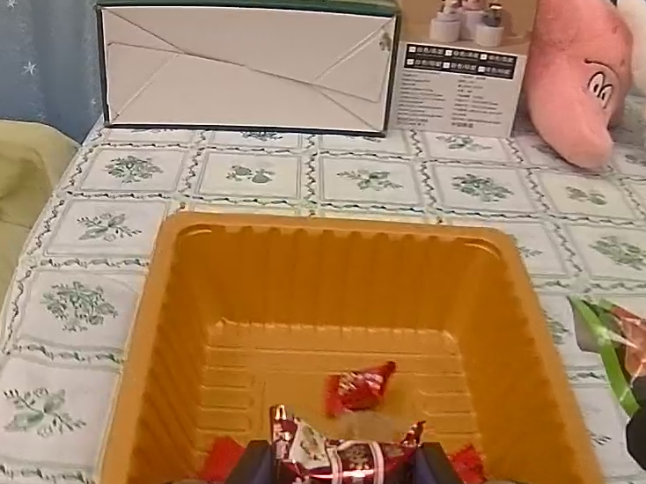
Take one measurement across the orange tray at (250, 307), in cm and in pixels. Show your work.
Physical size ≈ 21.4 cm
Edges: (126, 361), (559, 361)
Size in pixels = 559 − 126 = 433 px
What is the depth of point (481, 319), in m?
0.395
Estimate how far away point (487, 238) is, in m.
0.402
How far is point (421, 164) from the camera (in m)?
0.589
